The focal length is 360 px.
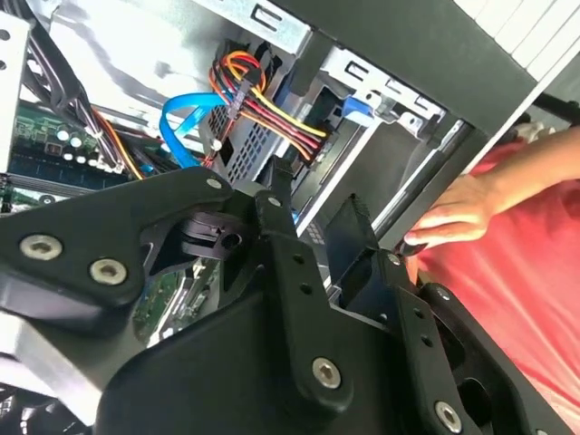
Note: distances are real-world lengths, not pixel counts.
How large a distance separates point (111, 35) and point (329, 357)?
28.6cm

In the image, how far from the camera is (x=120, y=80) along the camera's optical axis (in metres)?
0.282

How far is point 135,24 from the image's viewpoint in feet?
0.857

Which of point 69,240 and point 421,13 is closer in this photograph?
point 69,240

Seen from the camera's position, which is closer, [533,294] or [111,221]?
[111,221]

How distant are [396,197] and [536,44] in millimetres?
326

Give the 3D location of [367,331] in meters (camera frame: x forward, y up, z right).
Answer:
(0.086, -0.028, 0.019)

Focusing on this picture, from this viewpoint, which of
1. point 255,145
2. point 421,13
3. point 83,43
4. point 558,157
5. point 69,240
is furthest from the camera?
point 558,157

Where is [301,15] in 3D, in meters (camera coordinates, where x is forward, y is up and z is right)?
(0.130, 0.073, 0.005)

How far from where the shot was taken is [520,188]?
51.8 centimetres

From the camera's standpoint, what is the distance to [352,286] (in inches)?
5.04

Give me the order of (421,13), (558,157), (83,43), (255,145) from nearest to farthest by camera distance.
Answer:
(421,13) → (255,145) → (83,43) → (558,157)

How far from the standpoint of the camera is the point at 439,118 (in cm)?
19.3

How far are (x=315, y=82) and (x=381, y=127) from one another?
3.98 inches

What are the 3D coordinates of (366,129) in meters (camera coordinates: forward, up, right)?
(0.198, 0.048, 0.043)

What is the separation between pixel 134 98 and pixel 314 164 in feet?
0.619

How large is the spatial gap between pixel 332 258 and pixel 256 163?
0.318 feet

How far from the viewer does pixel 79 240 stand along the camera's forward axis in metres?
0.068

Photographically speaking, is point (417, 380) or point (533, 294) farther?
point (533, 294)

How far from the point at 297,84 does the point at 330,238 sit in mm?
66

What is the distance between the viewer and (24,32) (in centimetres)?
11.4

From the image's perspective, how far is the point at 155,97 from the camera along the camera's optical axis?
30.0 centimetres

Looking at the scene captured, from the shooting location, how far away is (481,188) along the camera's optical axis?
488 millimetres
